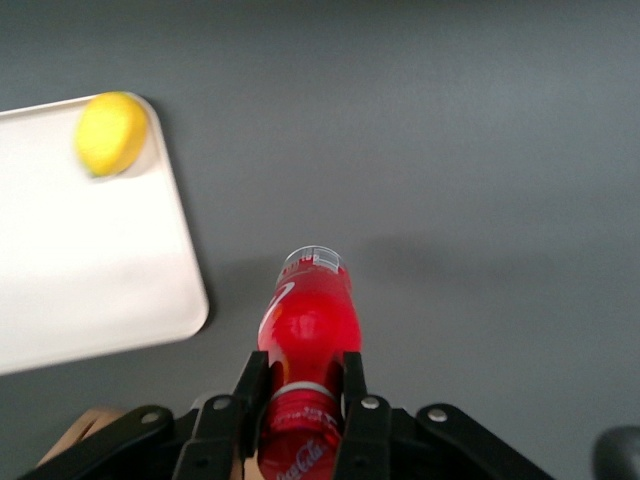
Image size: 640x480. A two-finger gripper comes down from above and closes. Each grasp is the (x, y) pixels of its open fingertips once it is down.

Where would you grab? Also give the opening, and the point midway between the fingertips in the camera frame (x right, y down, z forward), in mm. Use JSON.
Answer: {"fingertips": [[70, 118], [158, 156]], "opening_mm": 89, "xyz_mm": [-206, -102, 376]}

